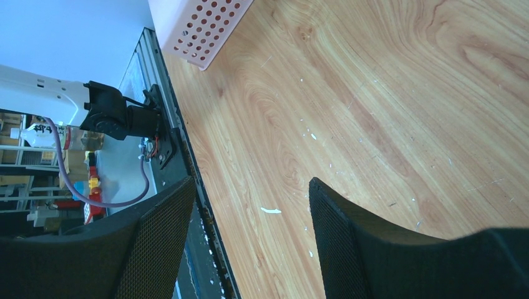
how far is the pink basket at (195, 23) in front of gripper along the direction its pointing
Give it in m. Digits only. 0.307
Which direction, left or right, aligns the end effector with the pink basket at (195, 23)? left
